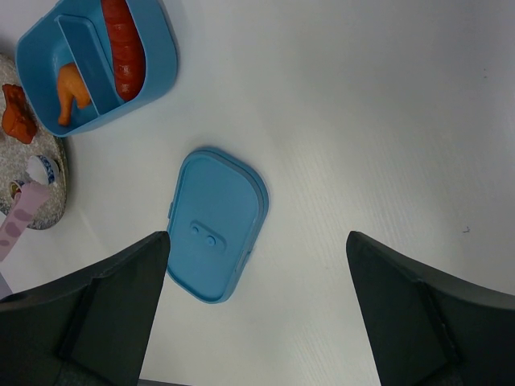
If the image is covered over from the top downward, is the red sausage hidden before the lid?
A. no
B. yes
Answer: B.
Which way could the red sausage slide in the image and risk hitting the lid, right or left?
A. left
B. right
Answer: B.
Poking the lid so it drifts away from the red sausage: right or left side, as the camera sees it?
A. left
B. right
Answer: A.
